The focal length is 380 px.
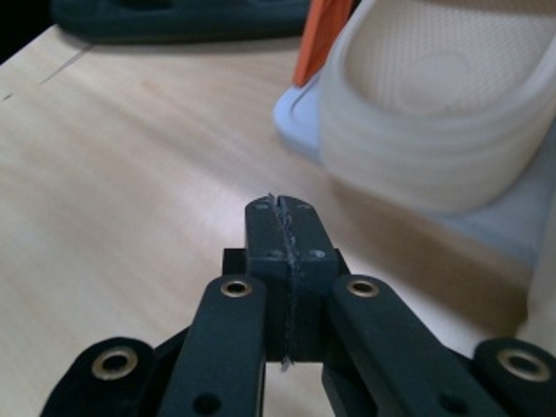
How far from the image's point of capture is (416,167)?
0.137 metres

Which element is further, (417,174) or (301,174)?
(301,174)

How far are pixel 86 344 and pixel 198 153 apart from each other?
0.116 metres

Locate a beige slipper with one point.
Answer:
(436,113)

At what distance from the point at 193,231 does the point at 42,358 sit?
0.301 feet

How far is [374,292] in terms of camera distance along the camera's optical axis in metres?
0.073

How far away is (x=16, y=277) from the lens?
0.635ft

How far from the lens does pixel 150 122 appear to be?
0.240 m

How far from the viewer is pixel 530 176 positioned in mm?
166

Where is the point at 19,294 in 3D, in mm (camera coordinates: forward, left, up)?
(187, 136, -46)

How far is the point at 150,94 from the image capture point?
25.6 centimetres

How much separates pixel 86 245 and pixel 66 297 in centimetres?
2.9

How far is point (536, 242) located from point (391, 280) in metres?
0.054

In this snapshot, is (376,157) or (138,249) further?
(138,249)

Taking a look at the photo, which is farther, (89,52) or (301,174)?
(89,52)

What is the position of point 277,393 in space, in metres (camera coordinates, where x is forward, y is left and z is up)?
(0.145, 0.001, -0.071)

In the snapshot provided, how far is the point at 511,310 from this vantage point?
0.149 metres

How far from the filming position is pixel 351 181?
0.526ft
